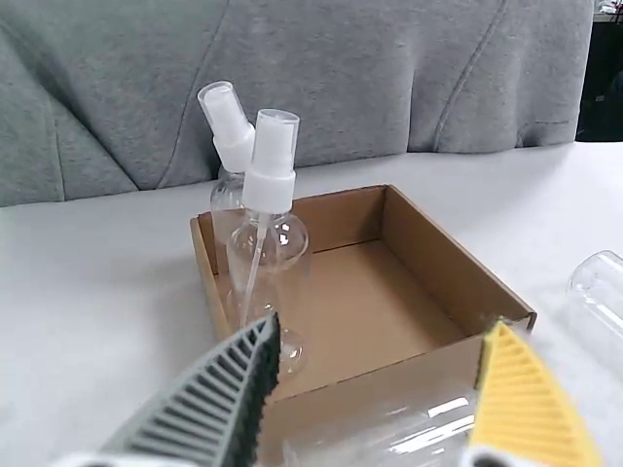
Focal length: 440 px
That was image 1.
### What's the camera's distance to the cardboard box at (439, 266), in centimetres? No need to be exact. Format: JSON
{"value_cm": 33}

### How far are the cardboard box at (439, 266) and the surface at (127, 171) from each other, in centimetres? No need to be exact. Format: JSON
{"value_cm": 34}

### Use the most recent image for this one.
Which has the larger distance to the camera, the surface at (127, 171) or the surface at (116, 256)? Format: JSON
{"value": "surface at (127, 171)"}

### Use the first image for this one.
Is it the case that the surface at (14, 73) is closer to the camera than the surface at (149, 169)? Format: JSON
{"value": true}

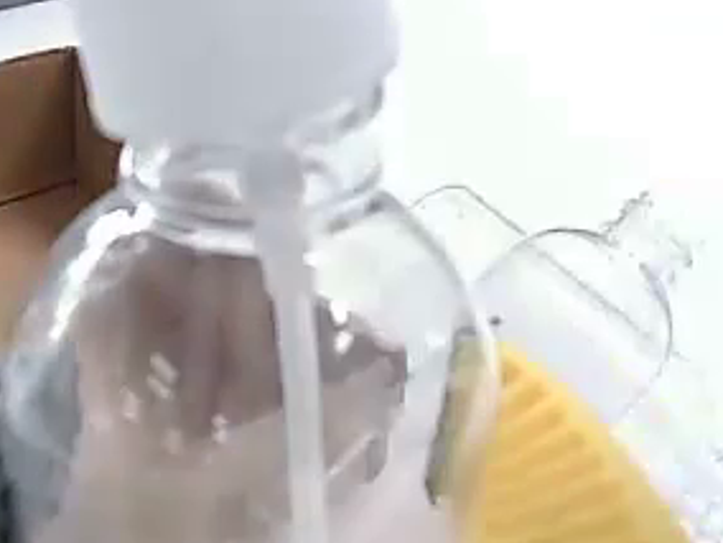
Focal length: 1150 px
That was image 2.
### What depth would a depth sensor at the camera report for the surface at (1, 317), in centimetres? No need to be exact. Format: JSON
{"value_cm": 36}

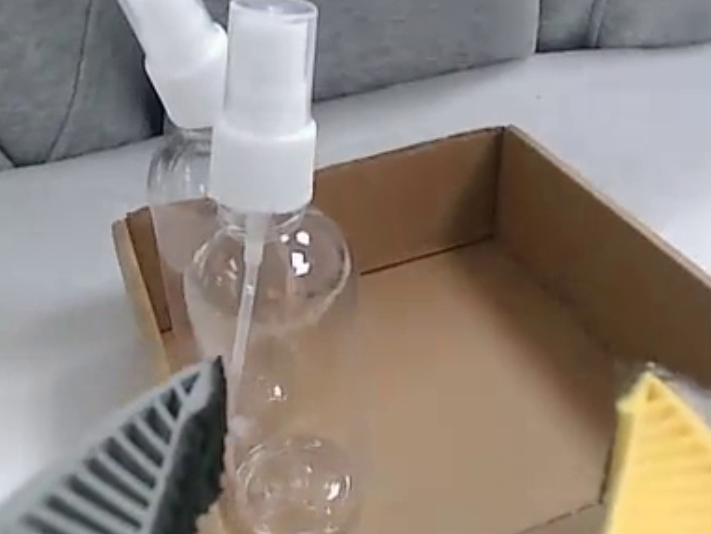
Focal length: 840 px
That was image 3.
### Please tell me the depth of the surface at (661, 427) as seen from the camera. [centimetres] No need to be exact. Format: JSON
{"value_cm": 11}

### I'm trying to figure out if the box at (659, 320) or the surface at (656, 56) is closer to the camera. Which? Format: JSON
{"value": "box at (659, 320)"}

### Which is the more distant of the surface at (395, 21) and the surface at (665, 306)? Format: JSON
{"value": "surface at (395, 21)"}

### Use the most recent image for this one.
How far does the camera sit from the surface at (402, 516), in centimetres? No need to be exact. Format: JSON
{"value_cm": 29}

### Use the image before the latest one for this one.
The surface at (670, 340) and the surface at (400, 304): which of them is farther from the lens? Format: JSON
{"value": "surface at (670, 340)"}

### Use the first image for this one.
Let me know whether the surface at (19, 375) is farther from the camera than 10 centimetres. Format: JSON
{"value": true}

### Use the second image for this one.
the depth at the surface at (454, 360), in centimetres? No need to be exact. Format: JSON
{"value_cm": 11}

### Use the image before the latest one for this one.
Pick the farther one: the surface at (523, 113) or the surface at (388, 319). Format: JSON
{"value": "surface at (523, 113)"}

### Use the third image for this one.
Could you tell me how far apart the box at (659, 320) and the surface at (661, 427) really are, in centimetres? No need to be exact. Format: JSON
{"value_cm": 21}

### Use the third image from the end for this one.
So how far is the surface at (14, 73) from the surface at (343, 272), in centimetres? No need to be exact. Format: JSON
{"value_cm": 33}

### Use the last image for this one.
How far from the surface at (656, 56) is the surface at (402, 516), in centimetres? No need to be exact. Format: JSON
{"value_cm": 36}

